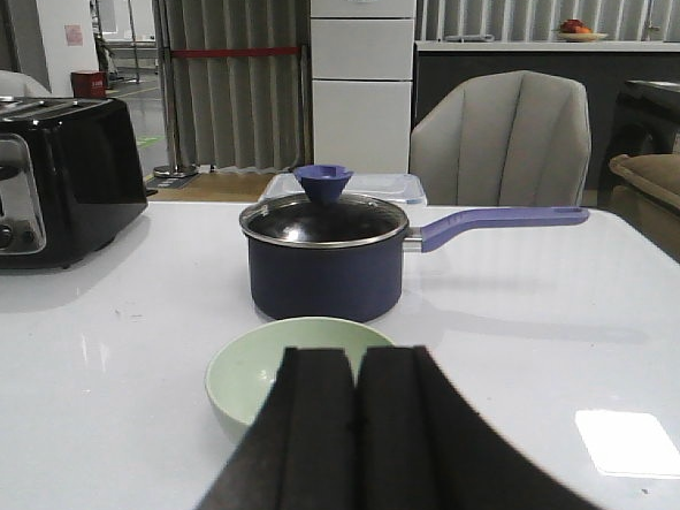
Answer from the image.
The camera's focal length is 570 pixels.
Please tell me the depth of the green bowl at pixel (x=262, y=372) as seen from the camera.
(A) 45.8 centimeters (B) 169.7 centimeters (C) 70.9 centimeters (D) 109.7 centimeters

A

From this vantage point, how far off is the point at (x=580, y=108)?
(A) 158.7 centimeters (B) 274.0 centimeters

A

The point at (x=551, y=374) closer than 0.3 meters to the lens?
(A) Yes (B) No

B

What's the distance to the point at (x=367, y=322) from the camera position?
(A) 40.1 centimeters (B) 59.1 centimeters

B

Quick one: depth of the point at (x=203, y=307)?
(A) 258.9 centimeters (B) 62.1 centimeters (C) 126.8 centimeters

B

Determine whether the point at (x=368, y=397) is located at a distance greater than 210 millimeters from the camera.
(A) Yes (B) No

B

